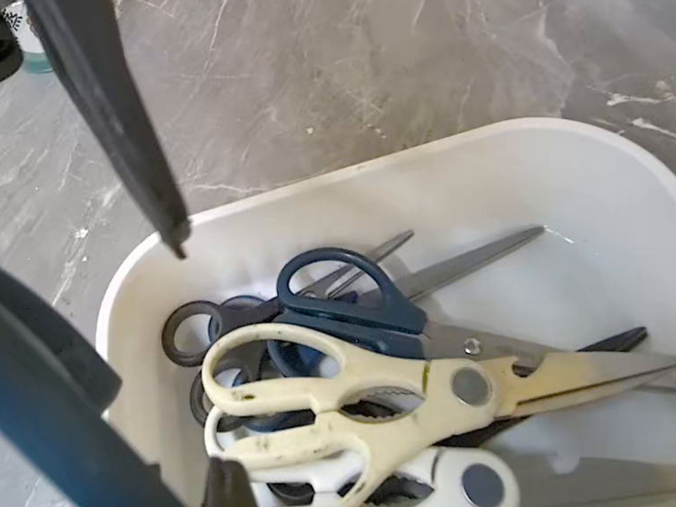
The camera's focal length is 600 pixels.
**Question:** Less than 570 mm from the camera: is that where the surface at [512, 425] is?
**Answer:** yes

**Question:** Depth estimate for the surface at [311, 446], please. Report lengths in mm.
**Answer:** 259

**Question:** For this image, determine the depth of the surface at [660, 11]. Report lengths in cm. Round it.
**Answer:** 41

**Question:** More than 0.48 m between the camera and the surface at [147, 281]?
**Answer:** no

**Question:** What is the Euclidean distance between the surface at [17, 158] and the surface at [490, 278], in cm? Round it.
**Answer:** 33

